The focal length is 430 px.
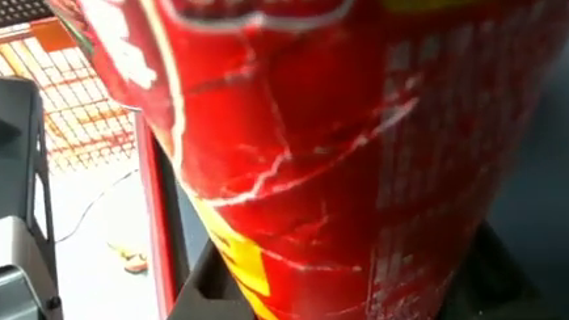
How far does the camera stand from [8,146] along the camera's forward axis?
1.425 ft

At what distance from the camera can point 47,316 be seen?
0.349 meters

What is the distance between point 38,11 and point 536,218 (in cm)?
62.1

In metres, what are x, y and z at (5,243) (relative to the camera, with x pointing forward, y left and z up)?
(0.363, 0.225, -0.068)

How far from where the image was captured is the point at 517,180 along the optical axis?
0.706 feet

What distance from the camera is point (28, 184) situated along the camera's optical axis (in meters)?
0.407

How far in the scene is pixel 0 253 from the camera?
0.356 m

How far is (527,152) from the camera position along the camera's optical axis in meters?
0.225

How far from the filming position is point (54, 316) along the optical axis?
1.169 ft

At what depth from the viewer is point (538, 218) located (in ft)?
0.657

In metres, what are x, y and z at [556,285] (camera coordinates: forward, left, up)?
(0.180, -0.121, -0.056)

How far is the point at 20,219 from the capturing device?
38.1cm

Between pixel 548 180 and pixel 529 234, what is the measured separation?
0.117 ft

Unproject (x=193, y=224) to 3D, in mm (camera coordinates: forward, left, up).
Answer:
(217, 45, -33)
